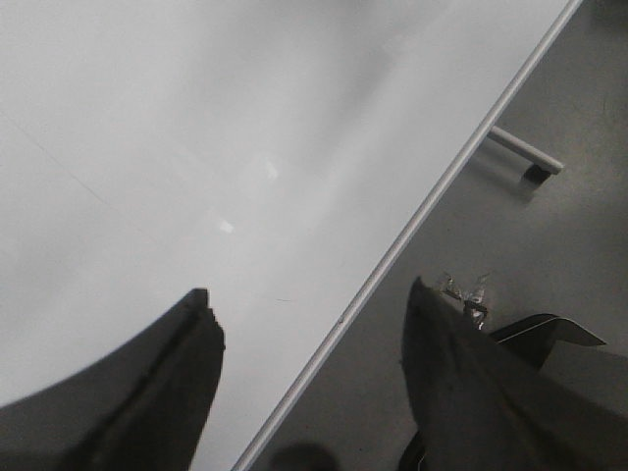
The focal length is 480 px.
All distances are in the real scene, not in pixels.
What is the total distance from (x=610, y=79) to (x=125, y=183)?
1.43 meters

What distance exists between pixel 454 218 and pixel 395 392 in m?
0.44

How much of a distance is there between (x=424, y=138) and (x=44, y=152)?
1.033 ft

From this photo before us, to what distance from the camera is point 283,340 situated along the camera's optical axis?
394 millimetres

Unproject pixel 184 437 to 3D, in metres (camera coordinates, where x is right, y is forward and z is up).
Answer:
(-0.026, 0.096, -0.044)

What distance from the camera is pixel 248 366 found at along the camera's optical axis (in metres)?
0.38

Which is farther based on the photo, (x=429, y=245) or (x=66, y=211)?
(x=429, y=245)

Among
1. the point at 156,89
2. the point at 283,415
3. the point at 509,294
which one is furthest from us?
the point at 509,294

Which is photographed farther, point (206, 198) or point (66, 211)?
point (206, 198)

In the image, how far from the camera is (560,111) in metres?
1.29

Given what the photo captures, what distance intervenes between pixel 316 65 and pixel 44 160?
0.591ft

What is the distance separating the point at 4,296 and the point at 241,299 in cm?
14.9

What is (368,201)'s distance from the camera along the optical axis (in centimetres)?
41.7

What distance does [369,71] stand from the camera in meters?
0.37

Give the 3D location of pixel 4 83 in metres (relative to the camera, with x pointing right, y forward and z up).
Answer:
(-0.139, 0.217, 0.058)

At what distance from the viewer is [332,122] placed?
35.8cm

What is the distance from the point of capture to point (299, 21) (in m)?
0.31

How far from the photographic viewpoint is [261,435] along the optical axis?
15.91 inches

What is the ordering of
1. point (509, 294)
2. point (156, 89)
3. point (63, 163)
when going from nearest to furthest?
point (63, 163), point (156, 89), point (509, 294)

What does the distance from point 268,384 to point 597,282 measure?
1.01m

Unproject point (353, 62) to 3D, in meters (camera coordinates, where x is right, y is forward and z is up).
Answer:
(0.029, 0.354, 0.111)

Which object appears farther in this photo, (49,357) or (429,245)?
(429,245)

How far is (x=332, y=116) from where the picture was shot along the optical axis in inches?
14.04
